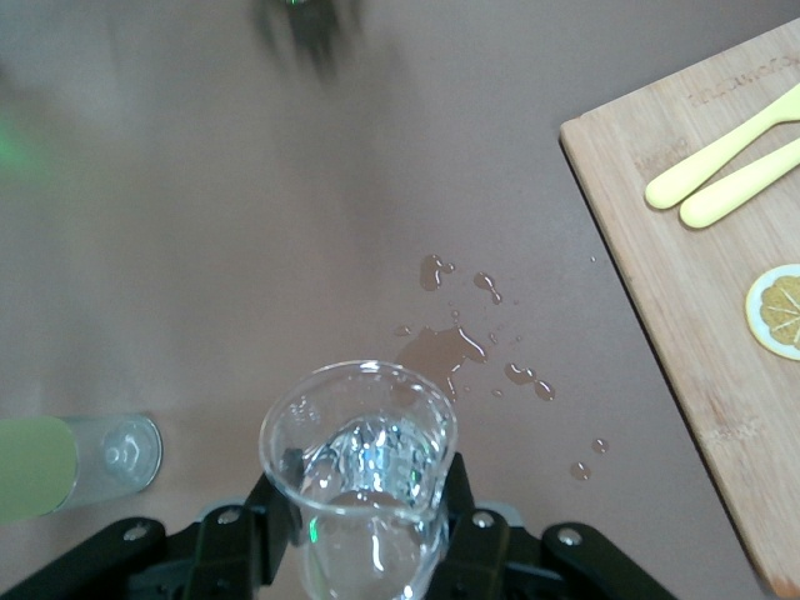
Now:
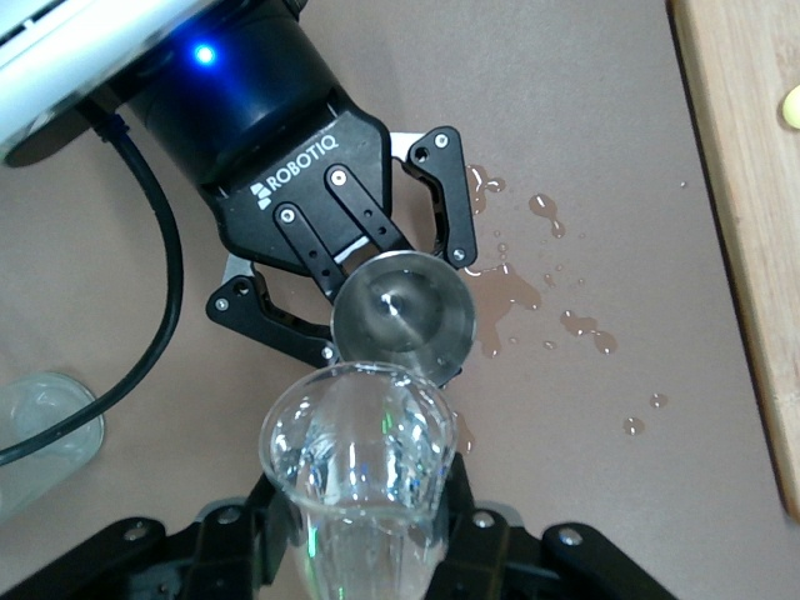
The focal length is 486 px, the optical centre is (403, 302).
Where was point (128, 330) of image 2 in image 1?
[194, 382]
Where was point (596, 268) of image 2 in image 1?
[530, 327]
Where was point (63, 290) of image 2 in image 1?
[160, 354]
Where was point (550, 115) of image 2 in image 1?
[485, 218]
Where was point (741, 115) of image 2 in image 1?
[618, 204]
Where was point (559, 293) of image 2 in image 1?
[502, 348]
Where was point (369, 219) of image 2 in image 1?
moved
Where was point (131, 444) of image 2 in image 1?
[180, 475]
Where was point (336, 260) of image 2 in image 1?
moved
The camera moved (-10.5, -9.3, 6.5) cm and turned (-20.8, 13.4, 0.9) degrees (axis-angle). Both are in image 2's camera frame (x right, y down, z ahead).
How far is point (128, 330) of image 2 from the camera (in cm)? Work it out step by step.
In image 1: (194, 382)
Lens distortion: small
Without the rotation = (194, 382) rotated by (20.8, -13.4, -0.9) degrees = (39, 206)
Disparity in y = 206 - 330 = -124 px
Pixels from centre = 206 - 302 = -96 px
Depth = (focal length × move down - pixels from centre × move ahead) / disparity = (486 × (-9.3) - (-96) × 6.5) / (-124) = (-4519.8 - (-624)) / (-124) = -3895.8 / (-124) = 31.4 cm
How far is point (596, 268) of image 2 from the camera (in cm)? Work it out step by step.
In image 1: (530, 327)
Lens distortion: small
Without the rotation = (530, 327) rotated by (20.8, -13.4, -0.9) degrees = (415, 146)
Disparity in x = 415 - 596 = -181 px
Pixels from centre = 415 - 403 = 12 px
Depth = (focal length × move right - pixels from centre × move ahead) / disparity = (486 × (-10.5) - 12 × 6.5) / (-181) = (-5103 - 78) / (-181) = -5181 / (-181) = 28.6 cm
